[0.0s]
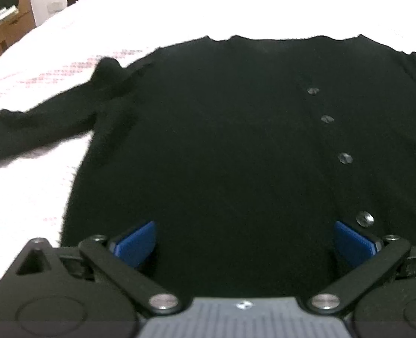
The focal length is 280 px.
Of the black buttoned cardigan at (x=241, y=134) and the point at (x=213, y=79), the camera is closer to the black buttoned cardigan at (x=241, y=134).
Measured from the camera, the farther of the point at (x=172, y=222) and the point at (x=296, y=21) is the point at (x=296, y=21).
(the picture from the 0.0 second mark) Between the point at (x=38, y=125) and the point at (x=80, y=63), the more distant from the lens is the point at (x=80, y=63).
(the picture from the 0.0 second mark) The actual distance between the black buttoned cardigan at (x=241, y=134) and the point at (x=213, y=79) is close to ten centimetres.
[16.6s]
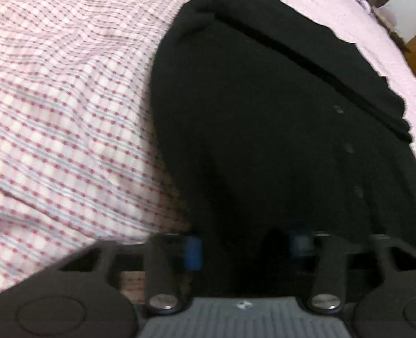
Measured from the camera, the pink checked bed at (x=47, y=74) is fourteen centimetres away.
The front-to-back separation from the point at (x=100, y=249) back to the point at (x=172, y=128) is six centimetres.
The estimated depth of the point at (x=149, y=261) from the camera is eight centimetres.
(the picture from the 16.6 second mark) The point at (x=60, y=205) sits twelve centimetres from the camera.
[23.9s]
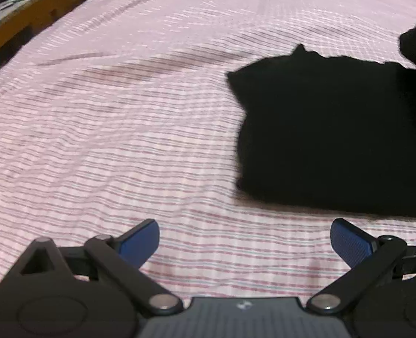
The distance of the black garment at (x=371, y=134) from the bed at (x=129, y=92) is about twenty-eight centimetres.
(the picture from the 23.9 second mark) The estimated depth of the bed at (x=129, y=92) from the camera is thirty-three centimetres.
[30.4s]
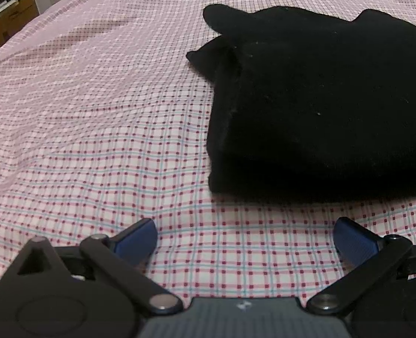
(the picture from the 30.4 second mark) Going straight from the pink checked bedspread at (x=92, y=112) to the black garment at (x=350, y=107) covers twenty-two centimetres.
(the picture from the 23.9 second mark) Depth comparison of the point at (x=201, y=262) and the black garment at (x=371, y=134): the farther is the black garment at (x=371, y=134).
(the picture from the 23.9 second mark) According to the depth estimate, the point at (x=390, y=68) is thirty-three centimetres from the camera.
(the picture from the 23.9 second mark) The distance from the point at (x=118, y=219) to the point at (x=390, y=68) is forty centimetres.
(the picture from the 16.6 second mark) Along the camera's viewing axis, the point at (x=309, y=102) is twenty-six centimetres out.
